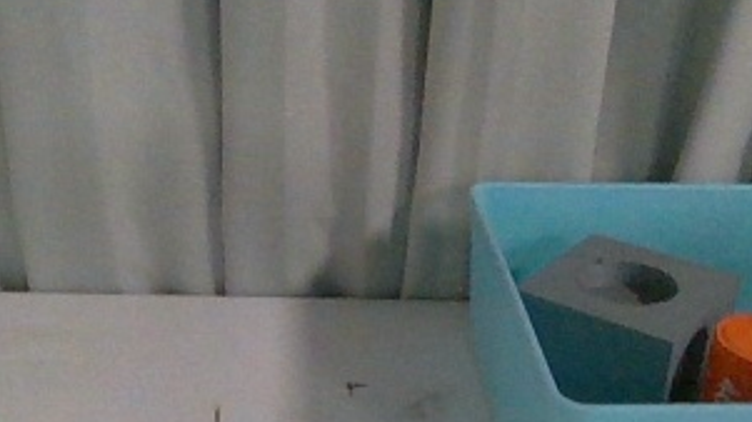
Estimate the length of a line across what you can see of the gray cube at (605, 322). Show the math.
True size: about 9.0 cm
Opposite edges: (525, 299), (700, 350)
Size in the image = sqrt((700 - 525)^2 + (350 - 299)^2) = 182 px
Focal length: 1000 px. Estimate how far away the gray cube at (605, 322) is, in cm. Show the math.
Depth = focal length * true size / size in the image = 1000 * 9.0 / 182 = 49.5 cm
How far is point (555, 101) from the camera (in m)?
0.596
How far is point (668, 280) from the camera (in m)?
0.531
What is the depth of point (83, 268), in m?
0.662
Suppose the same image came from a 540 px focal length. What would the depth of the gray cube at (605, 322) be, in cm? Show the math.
Depth = focal length * true size / size in the image = 540 * 9.0 / 182 = 26.7 cm
